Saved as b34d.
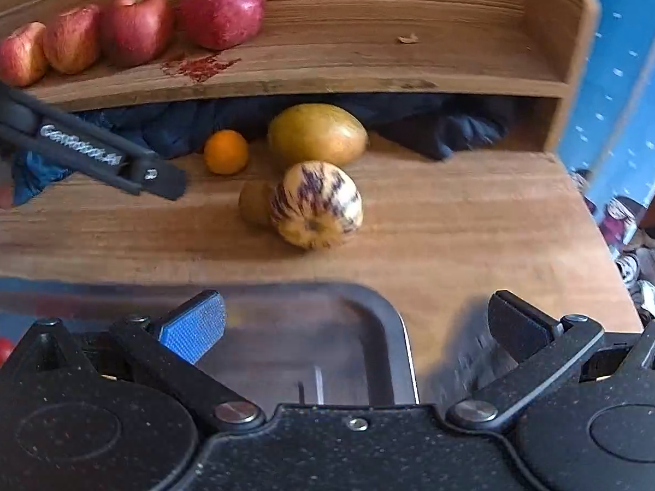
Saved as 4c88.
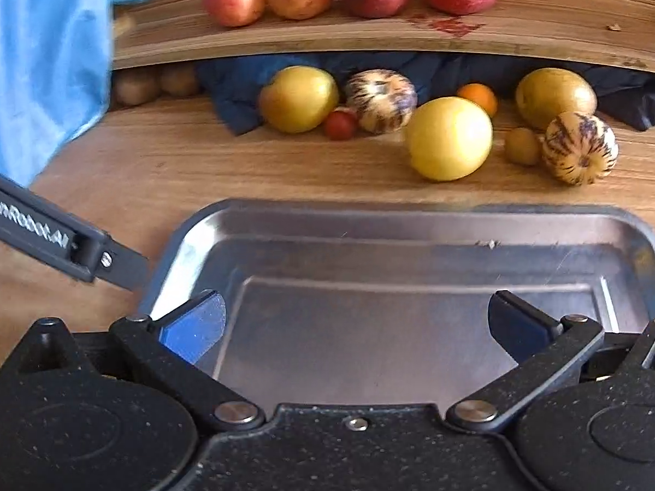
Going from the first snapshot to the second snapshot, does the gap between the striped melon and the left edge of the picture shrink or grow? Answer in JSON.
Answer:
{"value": "grow"}
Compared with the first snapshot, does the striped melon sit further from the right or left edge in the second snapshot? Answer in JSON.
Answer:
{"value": "left"}
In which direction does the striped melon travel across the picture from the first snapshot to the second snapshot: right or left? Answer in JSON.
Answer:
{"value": "right"}
